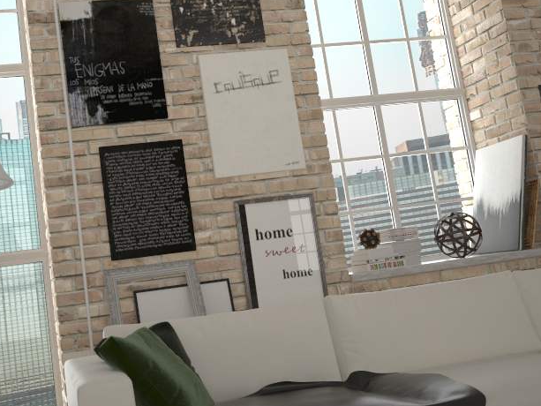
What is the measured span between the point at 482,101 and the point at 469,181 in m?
0.60

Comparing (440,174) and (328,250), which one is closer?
(328,250)

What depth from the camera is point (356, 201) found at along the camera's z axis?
5.81 m

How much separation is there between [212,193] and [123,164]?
1.88 feet

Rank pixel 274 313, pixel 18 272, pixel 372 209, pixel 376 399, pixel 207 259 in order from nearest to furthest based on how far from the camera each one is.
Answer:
pixel 376 399 → pixel 274 313 → pixel 207 259 → pixel 18 272 → pixel 372 209

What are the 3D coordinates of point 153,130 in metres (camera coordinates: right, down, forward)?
(-0.71, -0.44, 4.72)

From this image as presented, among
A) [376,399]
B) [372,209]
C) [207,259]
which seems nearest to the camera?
[376,399]

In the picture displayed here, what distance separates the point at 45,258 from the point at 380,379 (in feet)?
8.53

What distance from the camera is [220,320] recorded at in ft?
11.2

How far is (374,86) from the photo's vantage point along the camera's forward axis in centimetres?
595

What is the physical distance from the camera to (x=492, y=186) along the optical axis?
5733 mm

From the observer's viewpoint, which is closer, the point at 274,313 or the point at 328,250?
the point at 274,313

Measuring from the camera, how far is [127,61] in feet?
15.4

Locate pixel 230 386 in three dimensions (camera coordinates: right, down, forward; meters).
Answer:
(-0.17, 0.75, 3.29)

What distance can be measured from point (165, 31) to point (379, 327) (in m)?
2.35

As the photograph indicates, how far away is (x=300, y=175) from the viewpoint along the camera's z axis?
4970 millimetres

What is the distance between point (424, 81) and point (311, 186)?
1.66 m

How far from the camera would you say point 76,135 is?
459cm

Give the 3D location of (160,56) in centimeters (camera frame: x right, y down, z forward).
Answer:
(-68, -91, 480)

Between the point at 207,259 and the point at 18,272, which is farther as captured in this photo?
the point at 18,272

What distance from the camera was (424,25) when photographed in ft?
20.2

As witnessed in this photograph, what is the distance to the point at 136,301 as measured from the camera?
14.9 ft

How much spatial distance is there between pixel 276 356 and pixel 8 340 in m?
2.35
